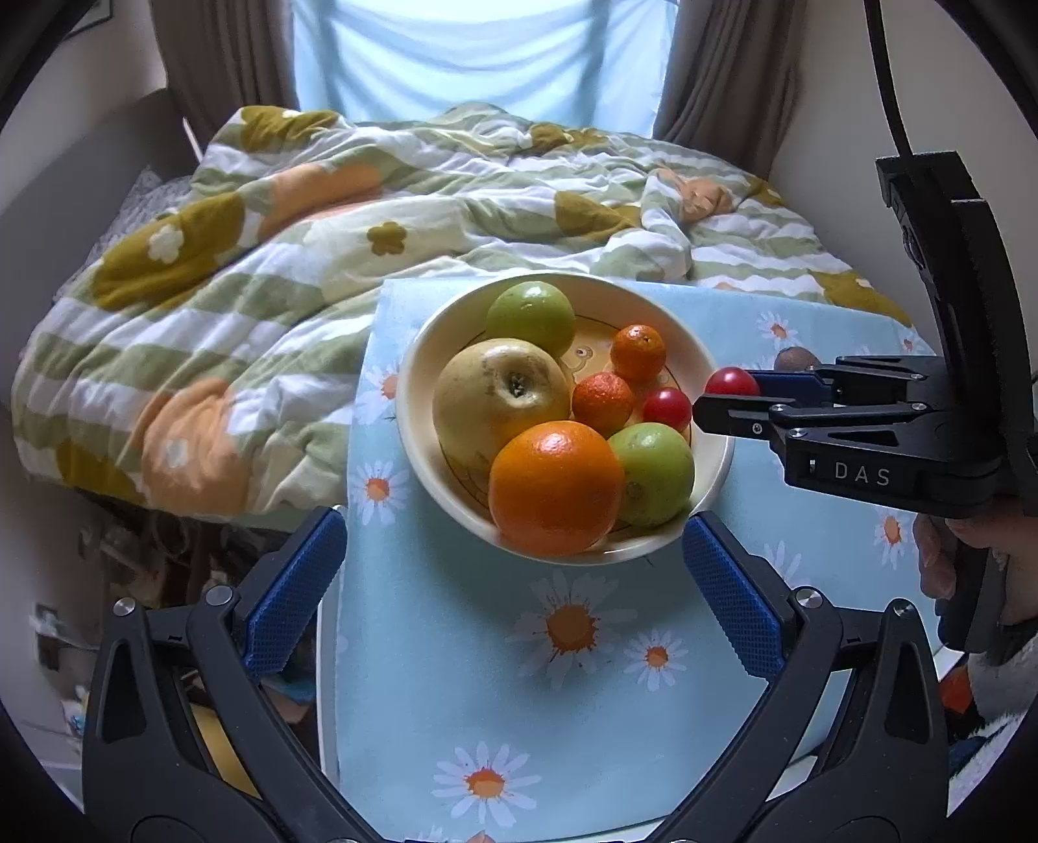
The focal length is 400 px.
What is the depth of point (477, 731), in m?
0.15
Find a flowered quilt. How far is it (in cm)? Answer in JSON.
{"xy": [193, 379], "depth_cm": 45.5}
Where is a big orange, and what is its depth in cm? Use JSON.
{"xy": [556, 481], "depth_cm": 14.6}
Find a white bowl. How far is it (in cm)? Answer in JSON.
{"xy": [603, 305], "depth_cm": 28.3}
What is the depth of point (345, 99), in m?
1.04
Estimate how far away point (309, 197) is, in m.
0.60
